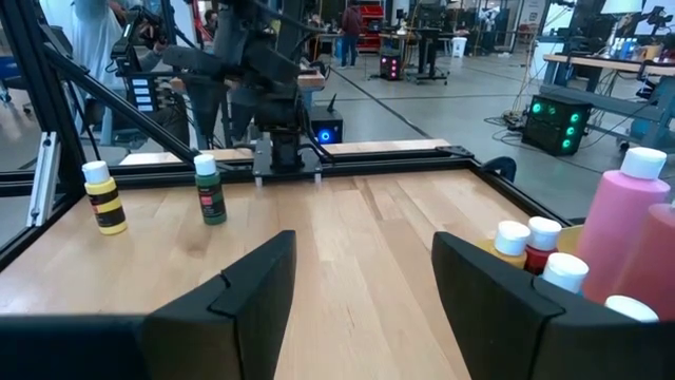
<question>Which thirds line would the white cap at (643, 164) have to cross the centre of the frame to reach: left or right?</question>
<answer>Left</answer>
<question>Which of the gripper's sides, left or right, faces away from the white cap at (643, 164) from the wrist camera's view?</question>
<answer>Left</answer>
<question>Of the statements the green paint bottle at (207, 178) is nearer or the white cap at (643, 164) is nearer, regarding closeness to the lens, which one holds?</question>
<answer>The white cap is nearer</answer>
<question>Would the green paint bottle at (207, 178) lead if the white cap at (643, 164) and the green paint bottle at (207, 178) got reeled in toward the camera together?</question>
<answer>No</answer>
